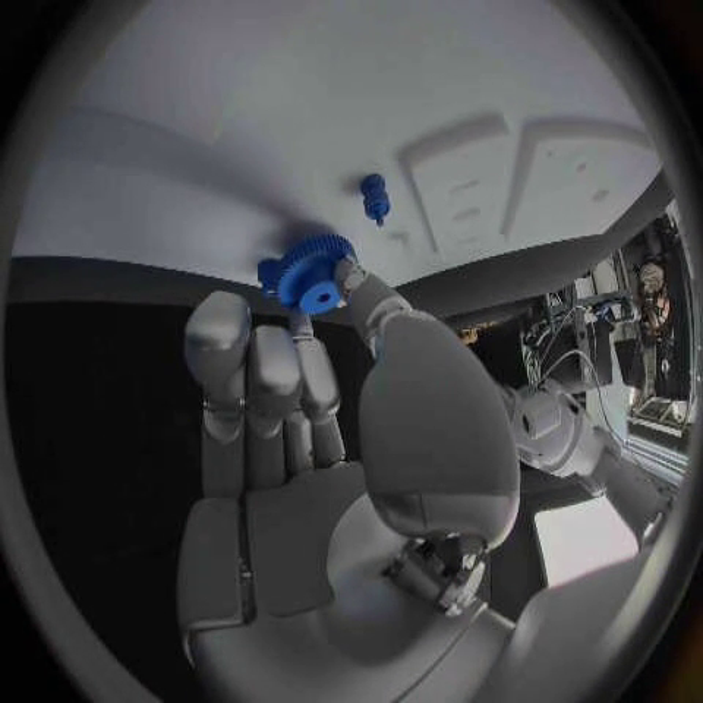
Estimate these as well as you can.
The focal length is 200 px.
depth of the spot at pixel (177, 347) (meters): 0.392
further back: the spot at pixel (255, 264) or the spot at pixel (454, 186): spot at pixel (255, 264)
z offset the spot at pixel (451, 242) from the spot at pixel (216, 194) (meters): 0.067
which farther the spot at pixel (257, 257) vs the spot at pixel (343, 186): spot at pixel (257, 257)
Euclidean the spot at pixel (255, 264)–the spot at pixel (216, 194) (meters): 0.073
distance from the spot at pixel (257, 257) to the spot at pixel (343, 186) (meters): 0.082
